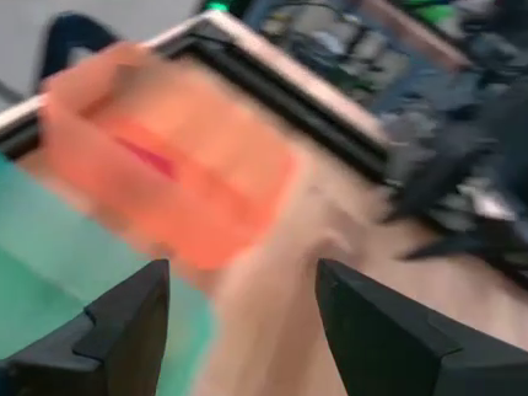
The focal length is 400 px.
Report the depth value at the orange bin at x=176, y=159. Roughly is fine.

38 centimetres

The gripper needs to line up with the orange bin at x=176, y=159; what side-to-side move does that take? Roughly is fine.

5 centimetres left

